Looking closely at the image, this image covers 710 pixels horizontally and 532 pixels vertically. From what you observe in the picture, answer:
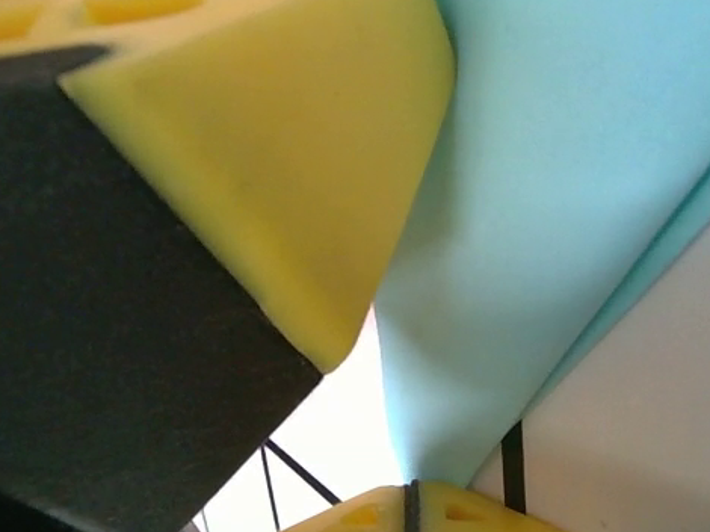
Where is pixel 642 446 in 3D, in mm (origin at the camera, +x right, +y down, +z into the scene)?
(30, 19, 58)

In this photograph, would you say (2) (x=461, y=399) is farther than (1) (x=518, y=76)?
Yes

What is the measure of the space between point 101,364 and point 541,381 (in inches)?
1.86

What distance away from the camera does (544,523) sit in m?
0.073

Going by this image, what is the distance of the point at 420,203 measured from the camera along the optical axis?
8.1 cm

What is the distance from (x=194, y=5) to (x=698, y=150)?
4.4 cm

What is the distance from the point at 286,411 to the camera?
0.063 m

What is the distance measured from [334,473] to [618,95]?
0.101m

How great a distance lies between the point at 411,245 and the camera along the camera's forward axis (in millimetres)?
85

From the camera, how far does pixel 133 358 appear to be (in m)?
0.051

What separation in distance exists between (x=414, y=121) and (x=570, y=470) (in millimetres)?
44

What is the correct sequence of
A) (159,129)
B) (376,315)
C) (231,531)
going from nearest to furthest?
(159,129) → (376,315) → (231,531)

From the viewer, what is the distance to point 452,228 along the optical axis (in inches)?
3.01

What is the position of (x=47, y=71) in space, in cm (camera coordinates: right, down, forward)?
(-1.9, -1.2, 4.0)

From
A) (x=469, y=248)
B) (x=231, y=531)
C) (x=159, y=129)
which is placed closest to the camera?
(x=159, y=129)

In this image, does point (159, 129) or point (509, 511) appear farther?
point (509, 511)

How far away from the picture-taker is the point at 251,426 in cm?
6.2

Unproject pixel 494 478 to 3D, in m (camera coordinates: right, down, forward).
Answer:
(0.019, 0.030, 0.081)

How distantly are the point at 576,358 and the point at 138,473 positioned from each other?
0.047 meters

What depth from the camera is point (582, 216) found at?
59mm

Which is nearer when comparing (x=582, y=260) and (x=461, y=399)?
(x=582, y=260)

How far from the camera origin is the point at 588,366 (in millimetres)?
62

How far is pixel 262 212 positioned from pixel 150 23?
17 mm
